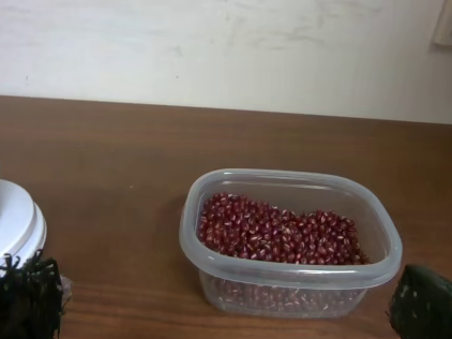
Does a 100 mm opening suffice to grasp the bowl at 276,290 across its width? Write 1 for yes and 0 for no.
0

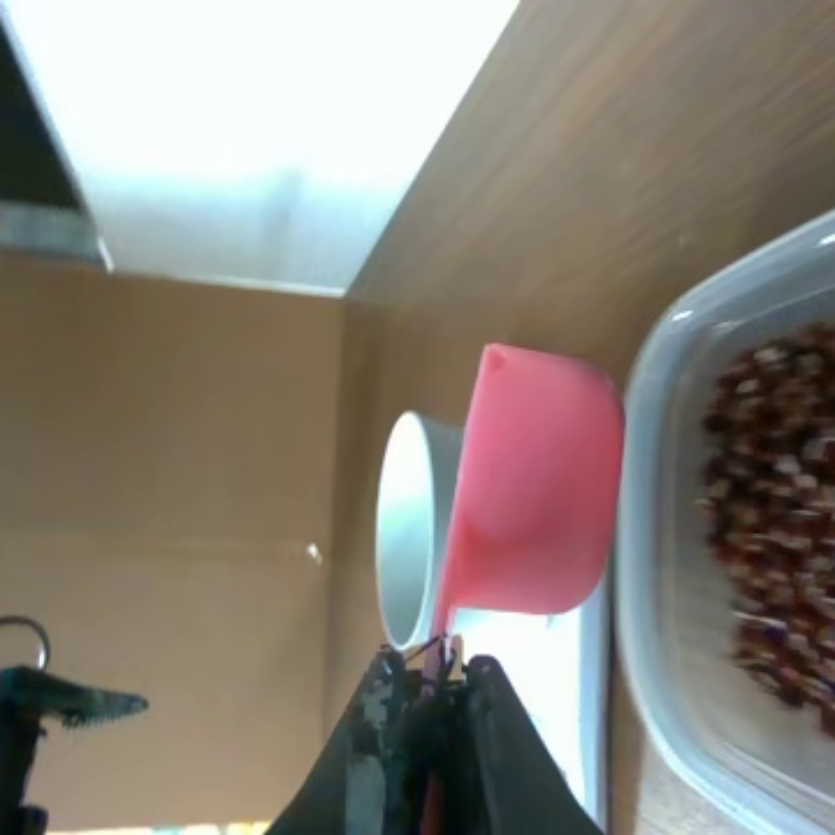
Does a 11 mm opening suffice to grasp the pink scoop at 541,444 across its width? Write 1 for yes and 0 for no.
0

